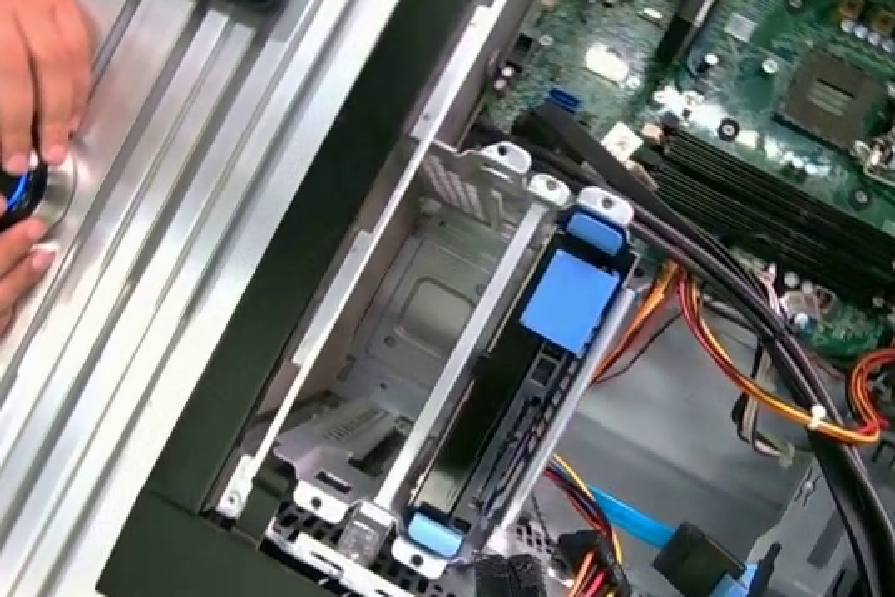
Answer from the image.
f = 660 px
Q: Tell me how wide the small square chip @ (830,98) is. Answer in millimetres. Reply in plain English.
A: Around 43 mm, I'd say.
